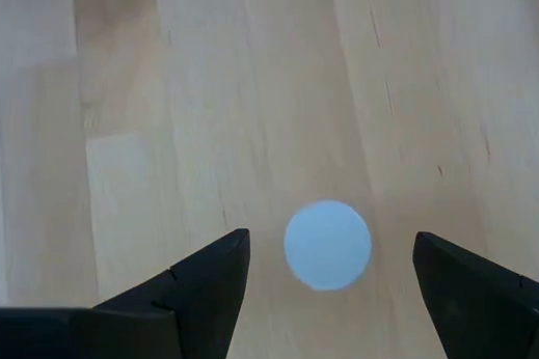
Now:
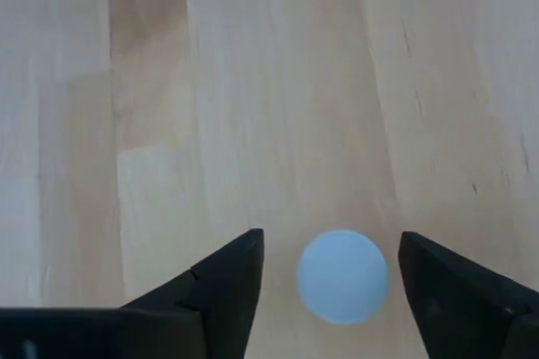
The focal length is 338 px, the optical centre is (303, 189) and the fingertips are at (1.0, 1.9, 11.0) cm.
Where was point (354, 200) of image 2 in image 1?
[330, 187]
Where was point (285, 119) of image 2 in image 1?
[258, 108]
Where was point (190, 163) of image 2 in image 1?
[163, 151]
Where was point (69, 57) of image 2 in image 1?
[31, 44]
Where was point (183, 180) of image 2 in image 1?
[156, 168]
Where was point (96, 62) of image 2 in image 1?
[60, 49]
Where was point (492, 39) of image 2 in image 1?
[455, 34]
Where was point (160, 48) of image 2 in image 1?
[129, 36]
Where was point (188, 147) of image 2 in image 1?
[160, 135]
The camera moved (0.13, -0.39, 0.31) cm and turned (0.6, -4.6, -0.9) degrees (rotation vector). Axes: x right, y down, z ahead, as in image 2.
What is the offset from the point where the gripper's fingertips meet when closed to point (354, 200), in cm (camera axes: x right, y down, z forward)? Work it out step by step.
Same point in image 1: (330, 187)
Lens distortion: small
Corrected for the turn = (330, 187) rotated by (-0.6, 4.6, 0.9) degrees = (358, 191)
Shift in y = 191 − 200 = -9 px, too small to triangulate
Depth by eye ≈ 15.7 cm
Right of the camera = (x − centre x) × depth / focal length = (354 − 303) × 15.7 / 338 = 2.4 cm
Down from the camera = (y − centre y) × depth / focal length = (200 − 189) × 15.7 / 338 = 0.5 cm
From the fingertips = (right, down, depth) − fingertips = (2.4, 0.5, 15.7) − (1.0, 1.9, 11.0) = (1.4, -1.4, 4.7) cm
Between the fingers? no
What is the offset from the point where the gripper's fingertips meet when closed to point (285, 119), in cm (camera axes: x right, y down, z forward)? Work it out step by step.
Same point in image 1: (258, 108)
Lens distortion: small
Corrected for the turn = (258, 108) rotated by (-0.6, 4.6, 0.9) degrees = (287, 112)
Shift in y = 112 − 119 = -7 px, too small to triangulate
Depth by eye ≈ 16.7 cm
Right of the camera = (x − centre x) × depth / focal length = (285 − 303) × 16.7 / 338 = -0.9 cm
Down from the camera = (y − centre y) × depth / focal length = (119 − 189) × 16.7 / 338 = -3.5 cm
From the fingertips = (right, down, depth) − fingertips = (-0.9, -3.5, 16.7) − (1.0, 1.9, 11.0) = (-1.9, -5.4, 5.7) cm
Between the fingers? no
